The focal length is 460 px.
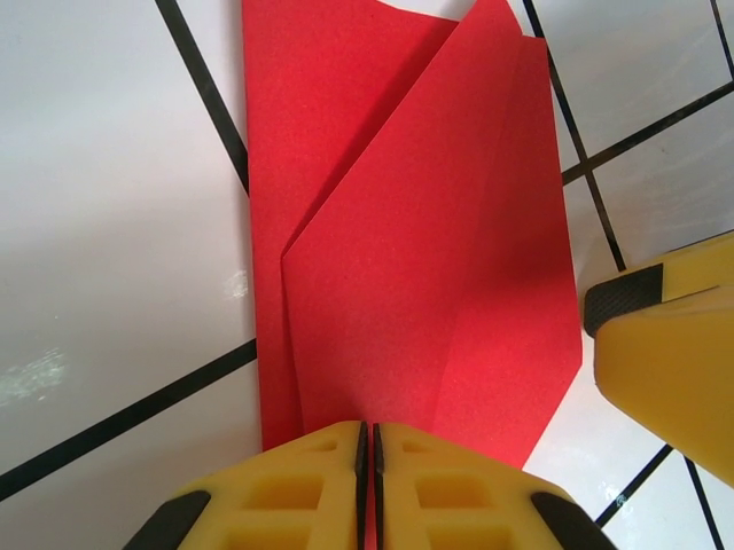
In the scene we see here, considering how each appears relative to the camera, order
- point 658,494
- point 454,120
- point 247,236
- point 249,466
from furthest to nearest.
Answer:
point 658,494, point 454,120, point 247,236, point 249,466

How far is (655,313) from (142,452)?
97 millimetres

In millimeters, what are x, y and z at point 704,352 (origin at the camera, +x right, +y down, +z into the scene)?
(53, 12, 69)

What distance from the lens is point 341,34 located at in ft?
0.35

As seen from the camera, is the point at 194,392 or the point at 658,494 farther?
the point at 658,494

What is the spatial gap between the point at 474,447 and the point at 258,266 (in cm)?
7.1

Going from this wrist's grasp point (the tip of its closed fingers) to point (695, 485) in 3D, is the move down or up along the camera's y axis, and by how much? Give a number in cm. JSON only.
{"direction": "down", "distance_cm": 4.0}

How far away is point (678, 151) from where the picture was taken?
163mm

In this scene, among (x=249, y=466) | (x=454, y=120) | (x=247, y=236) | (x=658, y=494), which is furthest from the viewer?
(x=658, y=494)

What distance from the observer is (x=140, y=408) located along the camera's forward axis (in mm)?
86

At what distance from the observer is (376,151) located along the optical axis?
4.20 inches

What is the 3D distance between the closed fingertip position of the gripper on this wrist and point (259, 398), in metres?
0.03

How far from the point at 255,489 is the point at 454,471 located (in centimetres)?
3.1

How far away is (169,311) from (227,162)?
3.3 cm

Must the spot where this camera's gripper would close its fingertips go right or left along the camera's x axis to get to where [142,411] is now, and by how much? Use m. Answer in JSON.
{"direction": "left", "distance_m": 0.044}

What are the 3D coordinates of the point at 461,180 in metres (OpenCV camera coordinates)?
(0.025, -0.025, 0.118)

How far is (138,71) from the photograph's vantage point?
8.8 cm

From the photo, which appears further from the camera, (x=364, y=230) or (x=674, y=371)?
(x=364, y=230)

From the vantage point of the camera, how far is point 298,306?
96 mm

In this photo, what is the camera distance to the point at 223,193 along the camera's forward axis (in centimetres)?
9.4

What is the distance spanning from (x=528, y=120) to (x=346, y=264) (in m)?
0.07

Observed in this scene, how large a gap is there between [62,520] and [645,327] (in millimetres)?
109

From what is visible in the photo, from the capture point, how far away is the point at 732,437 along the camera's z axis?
0.07 metres

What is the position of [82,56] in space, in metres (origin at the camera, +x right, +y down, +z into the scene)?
(-0.053, -0.041, 0.084)

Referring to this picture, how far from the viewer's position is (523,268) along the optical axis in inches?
4.99

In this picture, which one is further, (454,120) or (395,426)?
(454,120)

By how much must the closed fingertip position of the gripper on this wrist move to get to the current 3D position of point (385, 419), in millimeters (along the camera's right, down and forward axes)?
(3, -2, 9)
